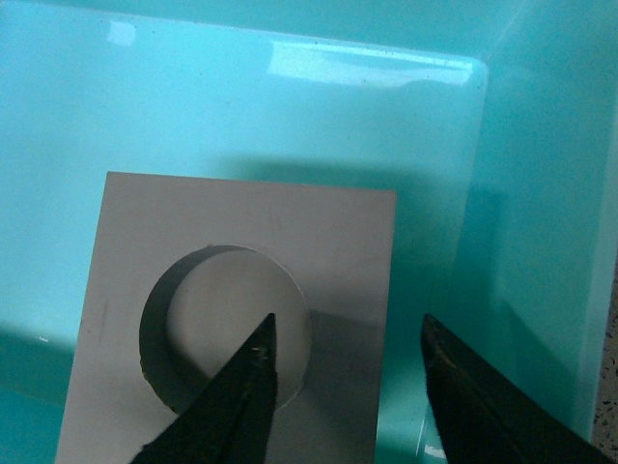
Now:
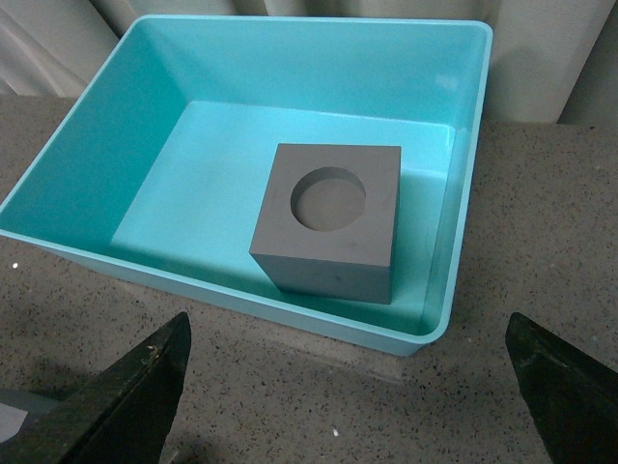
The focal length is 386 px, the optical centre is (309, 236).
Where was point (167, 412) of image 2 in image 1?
on the gripper
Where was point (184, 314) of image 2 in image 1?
on the gripper
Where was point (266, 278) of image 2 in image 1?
hidden
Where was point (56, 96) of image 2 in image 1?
out of view
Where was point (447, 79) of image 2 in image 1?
out of view
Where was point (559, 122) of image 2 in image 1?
out of view
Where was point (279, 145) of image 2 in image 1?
[109, 176]
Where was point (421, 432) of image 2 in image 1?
out of view
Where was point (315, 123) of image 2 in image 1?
[226, 52]
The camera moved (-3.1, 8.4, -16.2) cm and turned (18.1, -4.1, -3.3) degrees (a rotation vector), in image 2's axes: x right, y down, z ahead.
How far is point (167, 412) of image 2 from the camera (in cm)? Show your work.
Match in image 1: it moves with the camera, so can't triangulate
Depth ~ 8.6 cm
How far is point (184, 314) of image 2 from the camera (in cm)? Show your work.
Match in image 1: it moves with the camera, so can't triangulate
Depth ~ 10.0 cm
